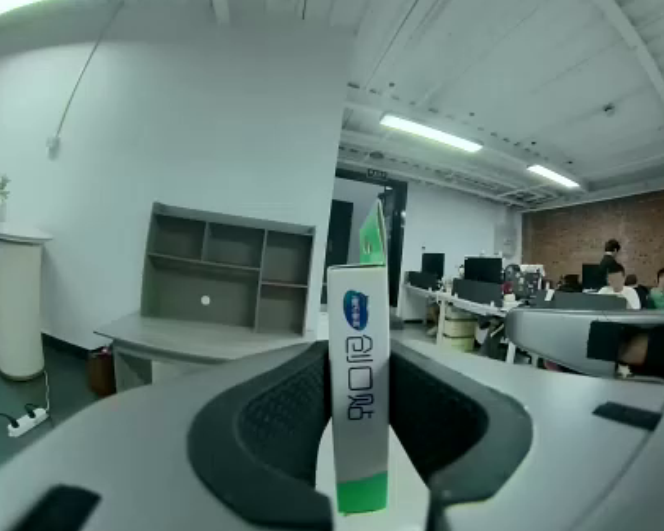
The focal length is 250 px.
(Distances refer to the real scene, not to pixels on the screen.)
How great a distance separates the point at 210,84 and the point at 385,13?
1303mm

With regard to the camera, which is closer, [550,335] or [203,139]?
[550,335]

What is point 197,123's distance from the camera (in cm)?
120.9

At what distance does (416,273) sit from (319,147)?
3.010m

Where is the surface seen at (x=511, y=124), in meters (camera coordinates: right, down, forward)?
(2.104, -1.588, 2.173)

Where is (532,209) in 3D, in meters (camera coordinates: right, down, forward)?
(4.389, -1.085, 4.364)

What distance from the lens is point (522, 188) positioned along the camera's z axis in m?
3.611

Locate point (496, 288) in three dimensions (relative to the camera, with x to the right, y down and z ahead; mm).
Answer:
(1717, 289, 2317)

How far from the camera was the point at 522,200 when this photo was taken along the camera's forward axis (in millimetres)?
4371

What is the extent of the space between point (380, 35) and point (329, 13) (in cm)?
42.7

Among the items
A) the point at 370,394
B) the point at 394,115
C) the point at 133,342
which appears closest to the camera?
the point at 370,394

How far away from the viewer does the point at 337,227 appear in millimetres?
6001

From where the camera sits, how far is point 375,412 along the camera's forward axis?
10.7 cm

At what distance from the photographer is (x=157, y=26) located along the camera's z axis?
3.411ft

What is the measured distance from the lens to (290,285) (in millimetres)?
1315

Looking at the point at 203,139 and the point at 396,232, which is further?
the point at 396,232

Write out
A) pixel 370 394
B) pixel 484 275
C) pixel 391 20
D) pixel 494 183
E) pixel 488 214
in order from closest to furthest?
pixel 370 394 → pixel 391 20 → pixel 484 275 → pixel 494 183 → pixel 488 214

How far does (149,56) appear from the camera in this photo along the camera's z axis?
1.069 metres

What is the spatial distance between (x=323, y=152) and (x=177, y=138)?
879mm

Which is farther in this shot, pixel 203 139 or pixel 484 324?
pixel 484 324

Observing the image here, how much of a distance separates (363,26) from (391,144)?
5.638 ft

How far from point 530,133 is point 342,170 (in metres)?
2.881

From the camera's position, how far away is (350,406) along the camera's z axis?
10.7cm
